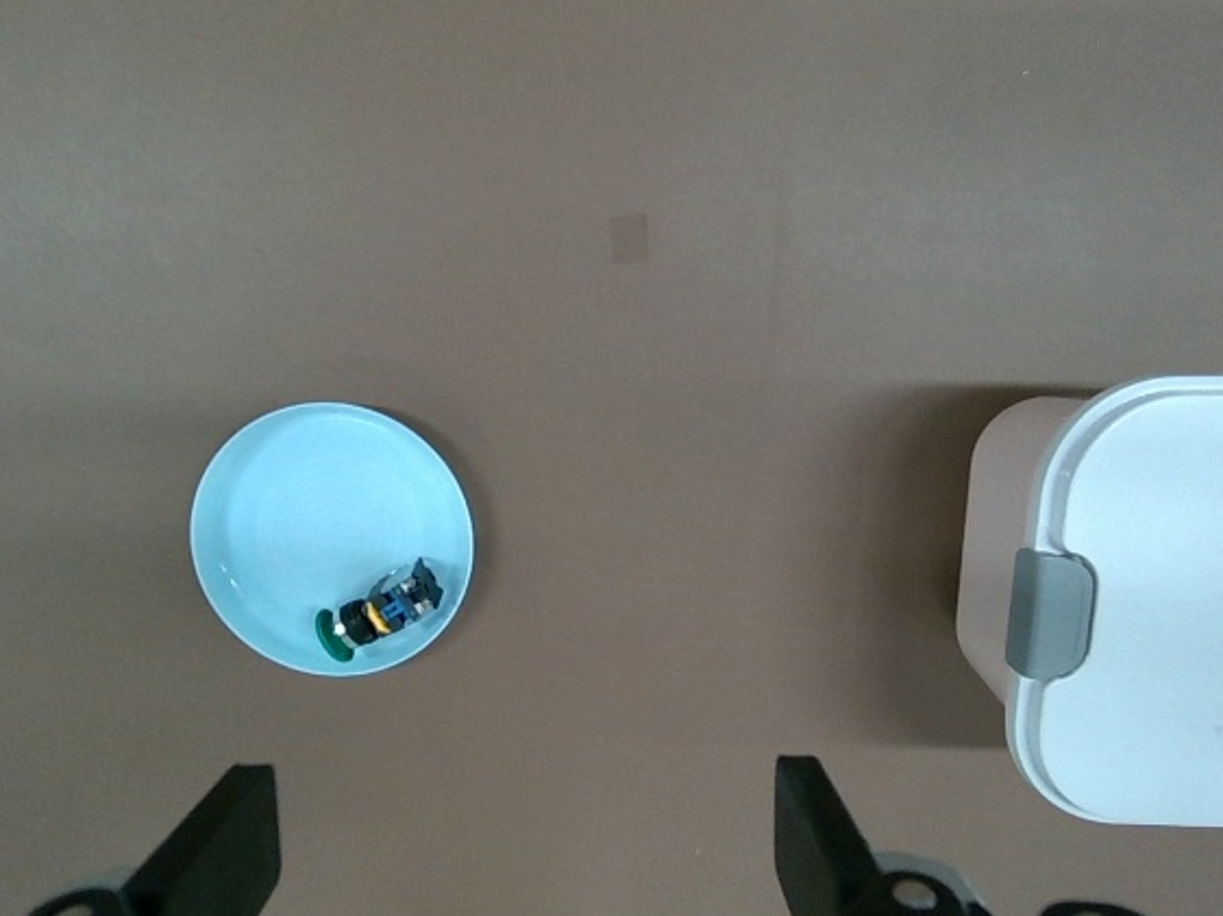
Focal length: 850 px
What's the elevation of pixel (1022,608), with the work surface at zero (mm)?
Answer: It's 140 mm up.
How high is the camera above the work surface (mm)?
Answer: The camera is at 544 mm.
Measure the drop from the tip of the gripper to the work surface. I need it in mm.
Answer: I'd estimate 393 mm.
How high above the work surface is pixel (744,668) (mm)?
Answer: It's 0 mm up.
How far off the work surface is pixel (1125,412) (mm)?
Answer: It's 146 mm up.
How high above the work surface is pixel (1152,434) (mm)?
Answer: Its height is 147 mm.
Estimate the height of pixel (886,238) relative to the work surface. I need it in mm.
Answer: Its height is 0 mm.
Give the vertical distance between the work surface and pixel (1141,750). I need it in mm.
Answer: Its height is 145 mm.
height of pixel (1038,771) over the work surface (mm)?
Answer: Its height is 139 mm.
